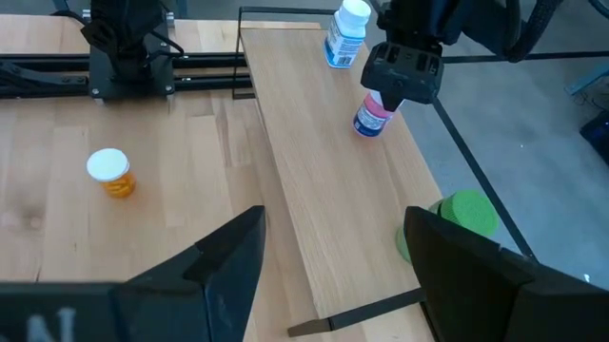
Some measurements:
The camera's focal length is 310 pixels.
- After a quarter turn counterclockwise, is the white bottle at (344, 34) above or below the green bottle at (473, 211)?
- below
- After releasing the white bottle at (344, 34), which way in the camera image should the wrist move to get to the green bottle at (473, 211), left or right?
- right
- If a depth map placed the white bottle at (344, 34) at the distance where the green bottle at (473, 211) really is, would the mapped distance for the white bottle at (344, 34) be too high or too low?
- too low
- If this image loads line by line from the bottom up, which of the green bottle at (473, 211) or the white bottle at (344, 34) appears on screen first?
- the green bottle
